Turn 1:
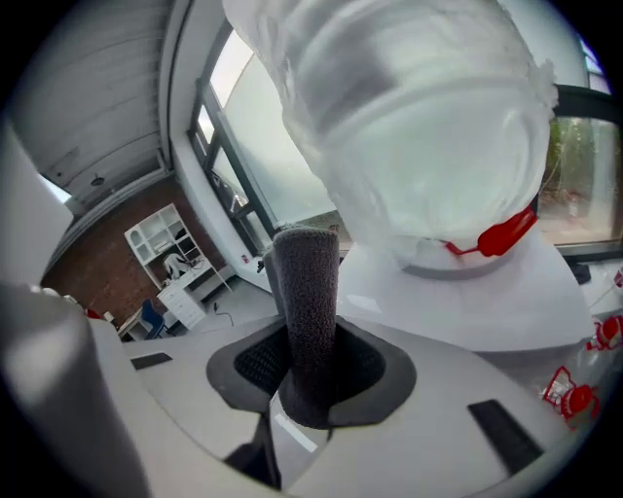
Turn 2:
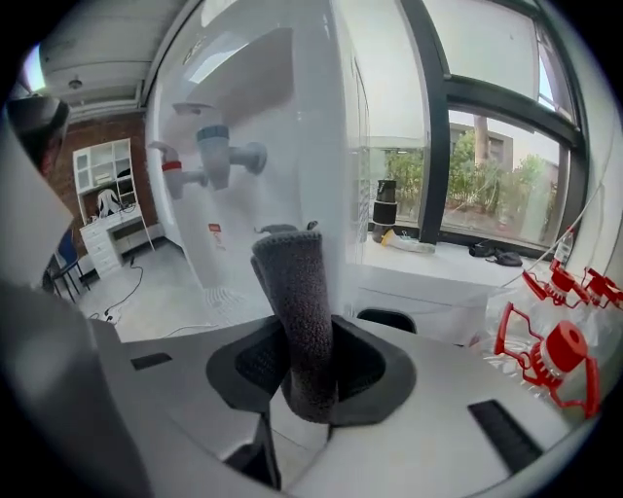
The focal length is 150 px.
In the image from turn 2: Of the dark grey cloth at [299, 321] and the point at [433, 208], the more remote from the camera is the point at [433, 208].
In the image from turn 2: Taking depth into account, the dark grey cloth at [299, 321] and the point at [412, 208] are 75.0 cm apart.
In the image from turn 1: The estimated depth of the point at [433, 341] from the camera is 8.1 cm.
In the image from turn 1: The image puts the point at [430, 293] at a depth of 11.4 cm.
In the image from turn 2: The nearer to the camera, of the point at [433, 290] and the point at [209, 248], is the point at [209, 248].
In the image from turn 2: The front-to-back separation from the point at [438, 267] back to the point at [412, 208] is 22.3 cm.
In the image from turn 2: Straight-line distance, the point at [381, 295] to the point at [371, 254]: 14.6 cm.
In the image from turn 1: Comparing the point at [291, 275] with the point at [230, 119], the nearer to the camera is the point at [291, 275].
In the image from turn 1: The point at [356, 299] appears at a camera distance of 15.9 cm.
